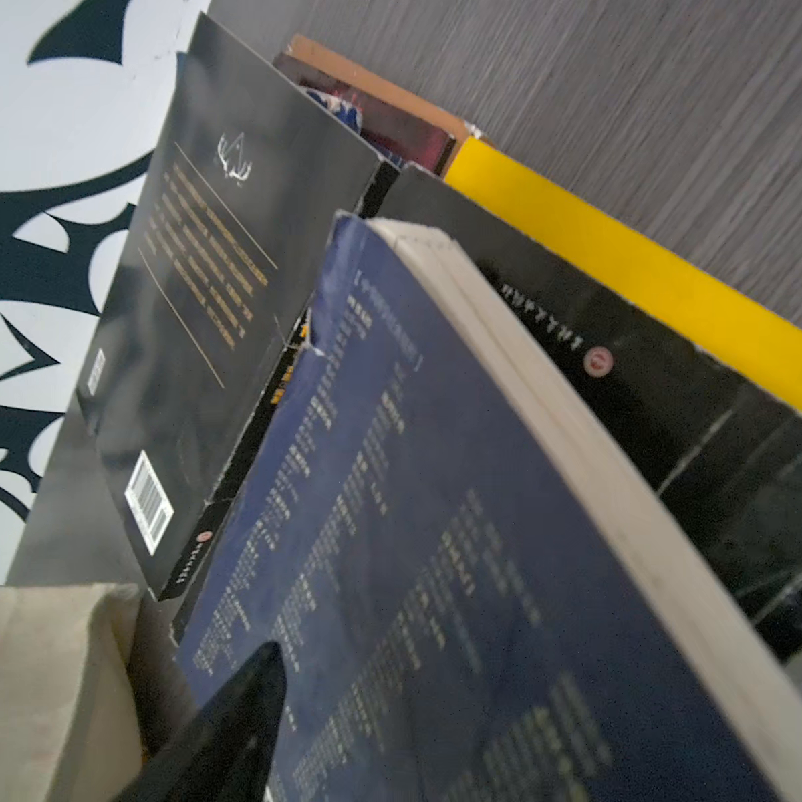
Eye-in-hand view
| gripper lateral delta to the black book @ (254, 174) | Left: 7.9 cm |
| Hand cam up/down from the tool axis for the black book @ (254, 174) | Up |
| TCP to the black book @ (254, 174) along tool axis | 12.9 cm |
